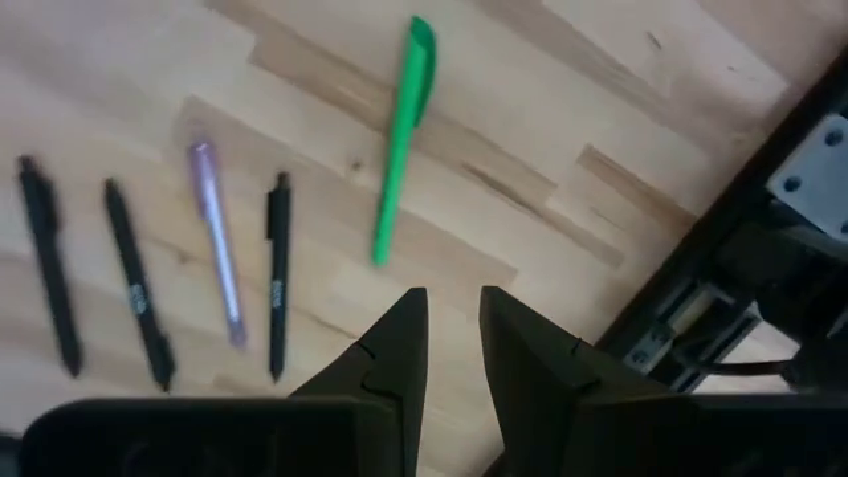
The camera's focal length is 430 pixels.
[request] Sweeping a sheet leftward across the whole view, which ends up covered first: the green pen seen at (403, 139) or the purple pen seen at (217, 239)?
[reply] the green pen
[request] Laying a cloth over one half of the frame, right or left, which half leaves the purple pen seen at (217, 239) uncovered?
[reply] right
